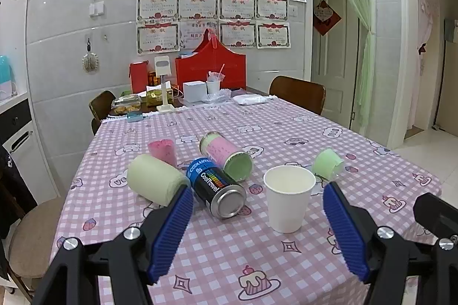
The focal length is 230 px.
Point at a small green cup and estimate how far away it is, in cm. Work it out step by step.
Position in the image: (328, 164)
Edge pixels: (316, 155), (337, 175)
Size in pixels = √((337 - 316)² + (175 - 155)²) = 29 px
Actual size ≈ 5.9 cm
Depth = focal length · actual size / size in pixels = 230 · 5.9 / 29 = 46.8 cm
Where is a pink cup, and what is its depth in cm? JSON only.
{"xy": [161, 151], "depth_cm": 44.8}
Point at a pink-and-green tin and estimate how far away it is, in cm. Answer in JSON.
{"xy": [227, 155], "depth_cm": 43.5}
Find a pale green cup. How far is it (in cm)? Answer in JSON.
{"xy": [155, 181], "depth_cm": 34.4}
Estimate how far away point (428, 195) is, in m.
0.098
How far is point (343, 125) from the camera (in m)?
2.594
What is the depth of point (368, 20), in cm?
196.3
